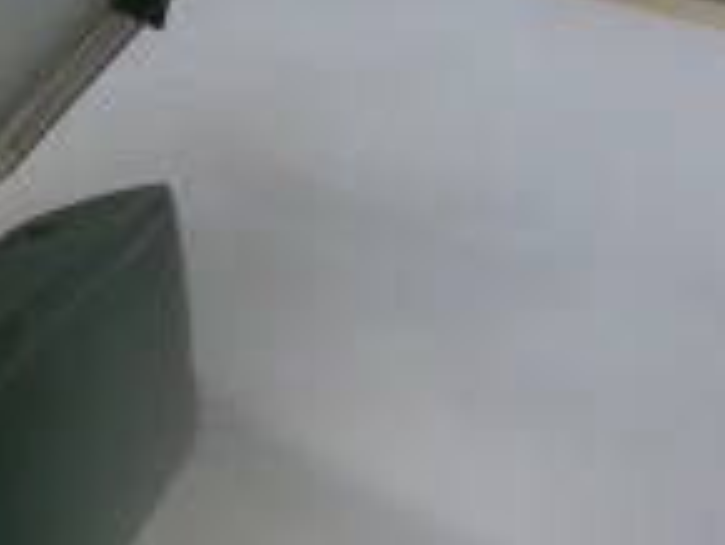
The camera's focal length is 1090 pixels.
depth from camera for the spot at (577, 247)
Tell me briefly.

36.0 centimeters from the camera.

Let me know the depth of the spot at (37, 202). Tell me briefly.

That's 43.4 centimeters.

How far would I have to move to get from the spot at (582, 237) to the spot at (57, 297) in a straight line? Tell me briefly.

Somewhere around 31.3 centimeters.

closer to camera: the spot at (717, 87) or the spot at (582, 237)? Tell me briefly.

The spot at (582, 237) is closest.

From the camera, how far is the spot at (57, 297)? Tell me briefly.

Looks like 6.8 centimeters.

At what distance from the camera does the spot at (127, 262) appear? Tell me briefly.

Estimated at 7.5 centimeters.

